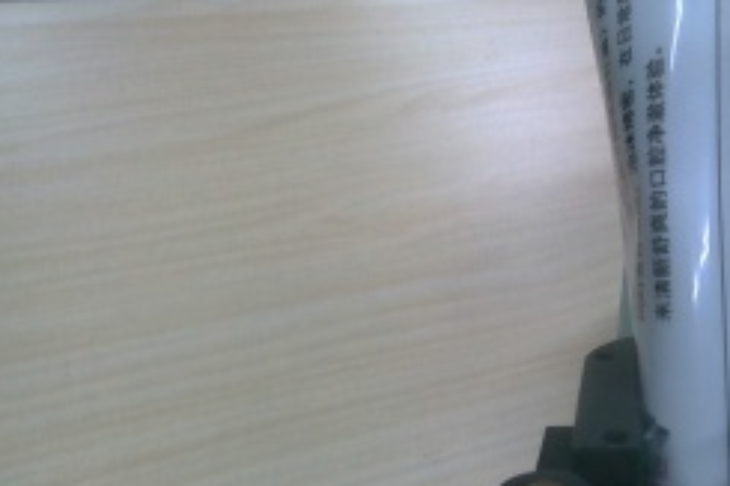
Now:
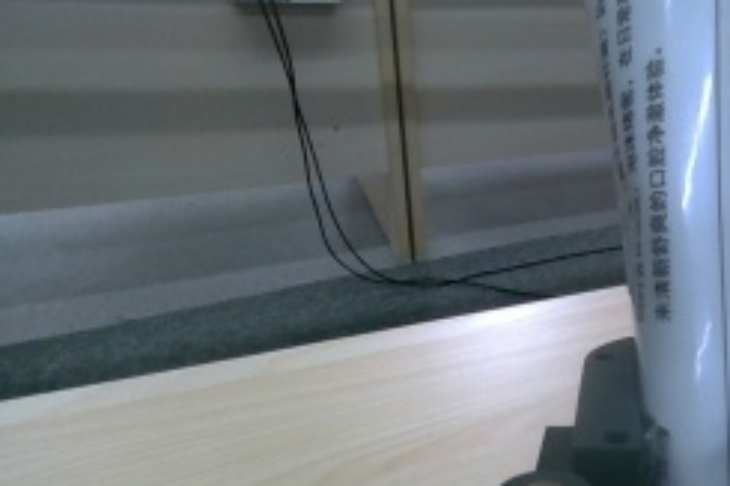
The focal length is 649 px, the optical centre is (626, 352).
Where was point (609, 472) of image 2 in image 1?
on the gripper
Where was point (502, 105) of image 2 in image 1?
out of view
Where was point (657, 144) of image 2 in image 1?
moved
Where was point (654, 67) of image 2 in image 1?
moved
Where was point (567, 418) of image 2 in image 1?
hidden
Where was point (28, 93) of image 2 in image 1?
out of view
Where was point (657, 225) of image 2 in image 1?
moved
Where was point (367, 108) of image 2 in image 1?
out of view
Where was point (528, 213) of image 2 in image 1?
out of view
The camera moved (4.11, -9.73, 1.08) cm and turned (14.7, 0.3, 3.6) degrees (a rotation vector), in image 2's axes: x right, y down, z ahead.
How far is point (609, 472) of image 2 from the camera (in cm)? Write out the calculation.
Match in image 1: it moves with the camera, so can't triangulate
Estimated depth: about 7.7 cm
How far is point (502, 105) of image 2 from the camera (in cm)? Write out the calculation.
Match in image 1: out of view, so can't triangulate
Estimated depth: about 144.6 cm
